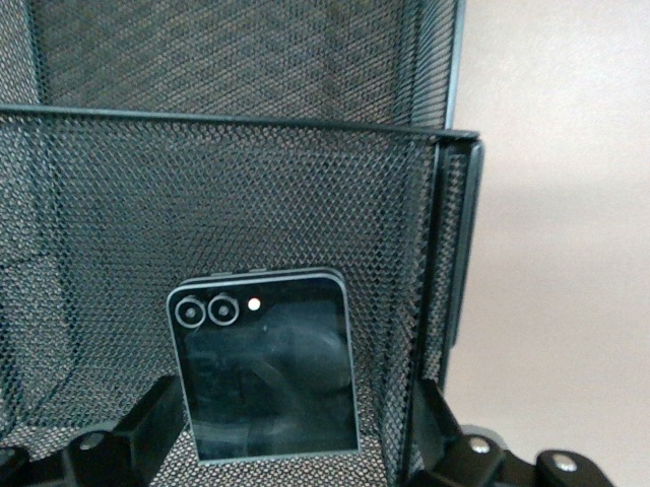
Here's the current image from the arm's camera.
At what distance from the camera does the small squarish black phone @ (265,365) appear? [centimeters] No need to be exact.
It's 16 centimeters away.
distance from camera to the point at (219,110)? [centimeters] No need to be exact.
That's 27 centimeters.
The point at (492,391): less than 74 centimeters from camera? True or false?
true
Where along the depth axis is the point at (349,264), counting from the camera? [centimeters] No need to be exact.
The camera is 29 centimeters from the point at (349,264).
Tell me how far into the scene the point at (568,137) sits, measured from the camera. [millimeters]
I'd estimate 274 millimeters.
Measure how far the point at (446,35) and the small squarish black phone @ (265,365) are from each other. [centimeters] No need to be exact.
I get 15 centimeters.
